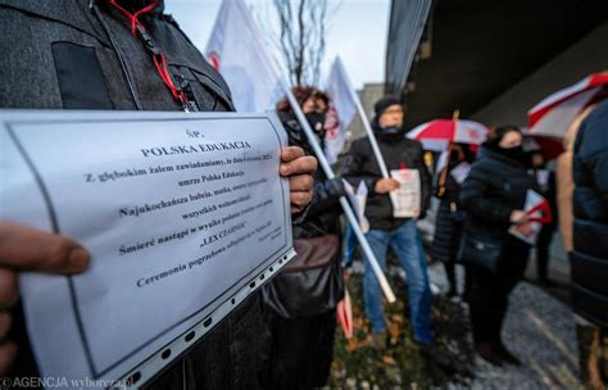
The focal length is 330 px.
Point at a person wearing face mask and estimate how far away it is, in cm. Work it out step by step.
Location: (393, 225)
Edges: (380, 99), (423, 356)
Size in the image = sqrt((423 - 380)^2 + (356 - 99)^2) = 261 px
Real size: about 167.2 cm
Distance = focal length * real size / size in the image = 330 * 167.2 / 261 = 211.4 cm
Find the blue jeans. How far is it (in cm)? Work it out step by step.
Location: (413, 273)
Edges: (393, 230), (416, 340)
Size in the image = sqrt((416 - 393)^2 + (340 - 230)^2) = 112 px
Real size: about 70.6 cm
Distance = focal length * real size / size in the image = 330 * 70.6 / 112 = 208.0 cm
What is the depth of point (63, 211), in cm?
56.2
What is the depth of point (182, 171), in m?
0.667
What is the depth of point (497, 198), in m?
1.893
